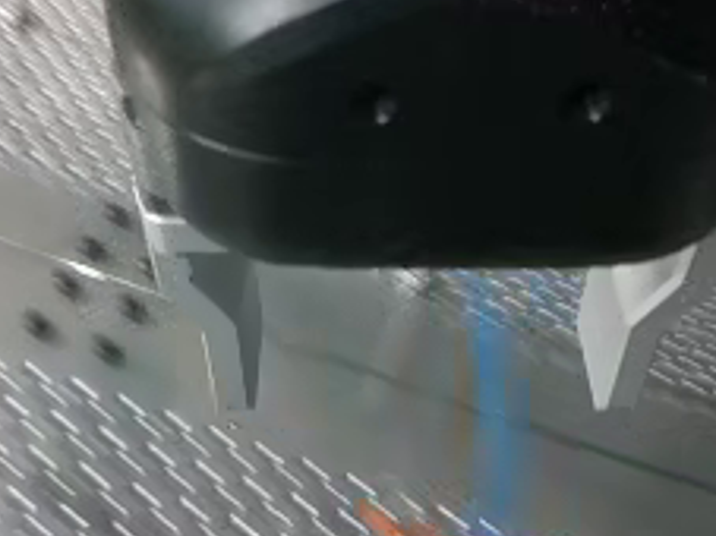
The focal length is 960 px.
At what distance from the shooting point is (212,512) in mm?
369

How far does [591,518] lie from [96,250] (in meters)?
0.26

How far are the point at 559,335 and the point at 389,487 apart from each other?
0.518 ft

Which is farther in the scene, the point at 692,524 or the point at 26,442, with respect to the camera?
the point at 692,524

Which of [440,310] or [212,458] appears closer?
[212,458]

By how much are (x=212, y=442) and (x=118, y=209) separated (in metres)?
0.15

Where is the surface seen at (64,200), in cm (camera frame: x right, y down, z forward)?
(-14.9, -3.4, 49.0)

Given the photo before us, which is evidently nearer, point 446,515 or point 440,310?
point 446,515

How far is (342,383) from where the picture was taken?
444mm

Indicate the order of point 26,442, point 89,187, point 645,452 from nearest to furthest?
point 26,442, point 645,452, point 89,187

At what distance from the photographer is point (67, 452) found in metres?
0.37

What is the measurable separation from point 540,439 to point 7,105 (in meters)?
0.34

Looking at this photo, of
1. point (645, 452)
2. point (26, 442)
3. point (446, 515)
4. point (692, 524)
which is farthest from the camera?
point (645, 452)

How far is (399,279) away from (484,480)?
135 mm

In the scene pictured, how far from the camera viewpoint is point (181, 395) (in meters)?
0.41

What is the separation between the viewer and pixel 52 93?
56.1cm

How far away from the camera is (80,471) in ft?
1.20

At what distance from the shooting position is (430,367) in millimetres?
469

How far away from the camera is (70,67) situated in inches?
23.15

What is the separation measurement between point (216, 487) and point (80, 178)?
0.21m

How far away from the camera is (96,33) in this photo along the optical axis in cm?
62.6

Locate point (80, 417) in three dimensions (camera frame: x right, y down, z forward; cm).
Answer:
(-11.3, 6.1, 38.7)

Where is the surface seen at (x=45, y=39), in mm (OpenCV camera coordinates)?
(-193, -141, 603)
